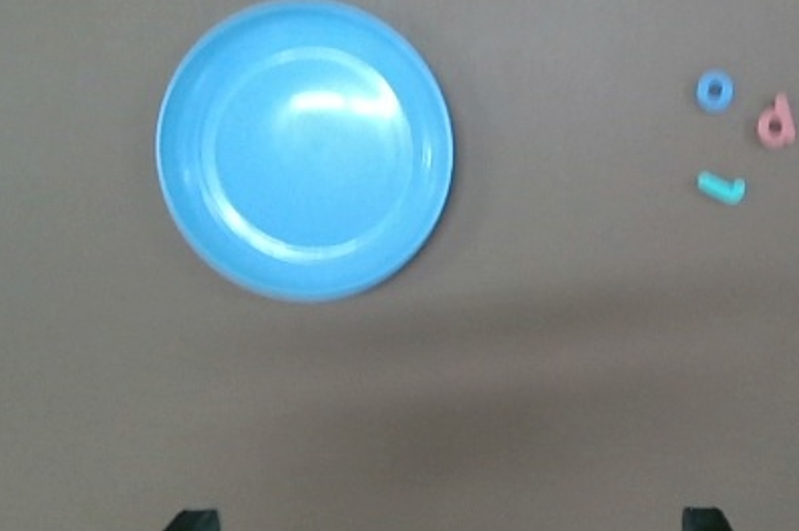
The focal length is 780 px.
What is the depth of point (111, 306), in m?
0.551
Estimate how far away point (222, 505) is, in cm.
56.6
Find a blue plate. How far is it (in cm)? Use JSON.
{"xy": [302, 125], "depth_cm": 53.7}
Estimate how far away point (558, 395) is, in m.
0.564
